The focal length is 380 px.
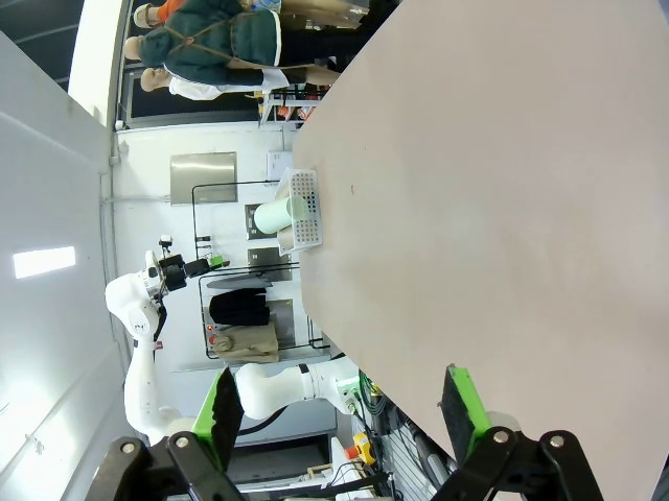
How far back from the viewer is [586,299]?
23.4 cm

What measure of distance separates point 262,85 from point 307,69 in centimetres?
32.6

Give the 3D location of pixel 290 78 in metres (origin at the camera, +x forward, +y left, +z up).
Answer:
(2.295, 0.309, 1.231)

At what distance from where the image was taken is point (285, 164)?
4074 millimetres

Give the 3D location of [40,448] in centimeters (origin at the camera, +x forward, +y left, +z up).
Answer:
(159.1, 180.4, -111.9)

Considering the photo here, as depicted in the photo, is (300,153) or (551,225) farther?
(300,153)

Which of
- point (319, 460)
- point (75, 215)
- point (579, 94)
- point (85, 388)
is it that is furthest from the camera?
point (319, 460)

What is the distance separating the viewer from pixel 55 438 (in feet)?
6.002

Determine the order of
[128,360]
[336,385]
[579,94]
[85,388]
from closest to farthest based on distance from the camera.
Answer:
[579,94] → [336,385] → [85,388] → [128,360]

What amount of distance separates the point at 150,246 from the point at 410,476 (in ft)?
12.385

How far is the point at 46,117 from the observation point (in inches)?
81.03

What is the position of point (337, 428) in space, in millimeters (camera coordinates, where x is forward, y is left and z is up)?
(4496, -5, -2071)

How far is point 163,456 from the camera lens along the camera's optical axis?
9.2cm

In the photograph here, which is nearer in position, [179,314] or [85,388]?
[85,388]

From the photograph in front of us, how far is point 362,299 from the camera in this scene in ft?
2.322

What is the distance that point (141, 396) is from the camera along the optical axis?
0.885 meters

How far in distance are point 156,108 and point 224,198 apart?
1409 mm

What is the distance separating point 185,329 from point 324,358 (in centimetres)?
163.5

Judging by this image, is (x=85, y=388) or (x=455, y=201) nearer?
(x=455, y=201)

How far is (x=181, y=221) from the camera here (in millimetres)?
3914

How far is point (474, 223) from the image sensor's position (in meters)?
0.362

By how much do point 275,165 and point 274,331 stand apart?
1857 mm

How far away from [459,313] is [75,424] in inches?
117.42
